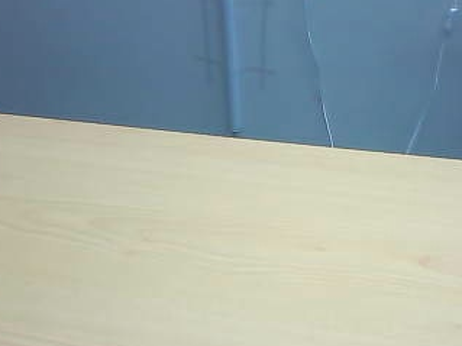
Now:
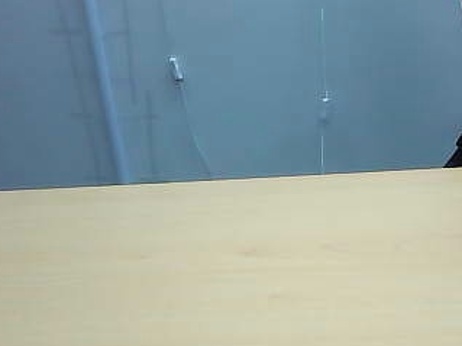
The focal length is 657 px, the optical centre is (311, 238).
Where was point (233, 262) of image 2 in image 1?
[405, 271]
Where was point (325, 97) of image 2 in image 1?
[453, 7]
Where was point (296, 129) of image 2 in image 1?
[414, 37]
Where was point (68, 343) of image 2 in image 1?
out of view
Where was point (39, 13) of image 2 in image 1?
out of view
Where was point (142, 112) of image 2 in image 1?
out of view
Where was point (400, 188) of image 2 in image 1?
out of view
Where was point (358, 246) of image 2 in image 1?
out of view
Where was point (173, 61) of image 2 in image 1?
out of view
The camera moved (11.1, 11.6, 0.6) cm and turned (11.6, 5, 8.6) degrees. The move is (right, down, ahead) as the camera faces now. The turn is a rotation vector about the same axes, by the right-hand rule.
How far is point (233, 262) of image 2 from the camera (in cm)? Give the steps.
Same point in image 1: (405, 271)
Lens distortion: small
Corrected for the turn = (405, 271) rotated by (-11.6, -5, -8.6) degrees = (363, 396)
Parallax in y = 396 - 262 = 134 px
Pixels from centre = 396 - 238 = 158 px
Depth = (focal length * move down - pixels from centre * move ahead) / parallax = (657 * 11.6 - 158 * 0.6) / 134 = (7621.2 - 94.8) / 134 = 7526.4 / 134 = 56.2 cm
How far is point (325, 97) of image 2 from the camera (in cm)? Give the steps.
Same point in image 1: (453, 7)
Lens distortion: small
Corrected for the turn = (453, 7) rotated by (-11.6, -5, -8.6) degrees = (364, 137)
Parallax in y = 137 - 97 = 40 px
Pixels from centre = 137 - 238 = -101 px
Depth = (focal length * move down - pixels from centre * move ahead) / parallax = (657 * 11.6 - (-101) * 0.6) / 40 = (7621.2 - (-60.6)) / 40 = 7681.8 / 40 = 192.0 cm
